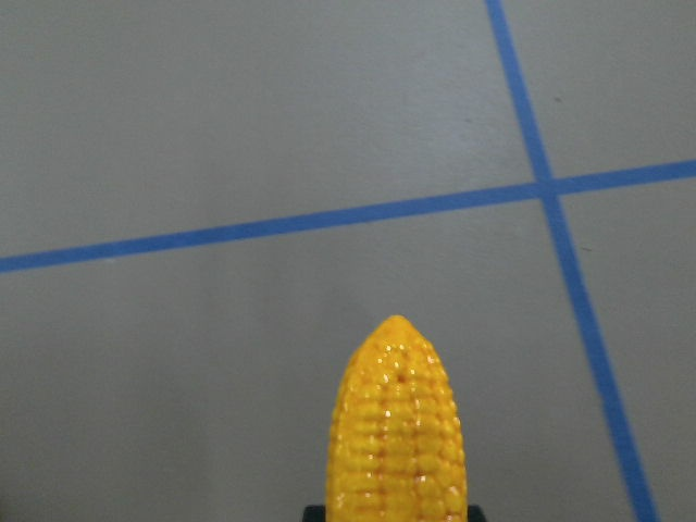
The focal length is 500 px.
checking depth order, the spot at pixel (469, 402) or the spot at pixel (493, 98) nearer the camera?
The spot at pixel (469, 402).

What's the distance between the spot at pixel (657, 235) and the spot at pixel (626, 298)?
1.5 inches.

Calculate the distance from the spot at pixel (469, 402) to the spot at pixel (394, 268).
3.0 inches.

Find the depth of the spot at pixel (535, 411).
9.2 inches.

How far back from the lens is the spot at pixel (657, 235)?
10.1 inches.

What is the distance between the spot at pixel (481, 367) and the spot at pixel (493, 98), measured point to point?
6.2 inches.

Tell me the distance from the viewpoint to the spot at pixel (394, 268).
10.4 inches.

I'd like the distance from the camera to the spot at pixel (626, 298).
9.7 inches.

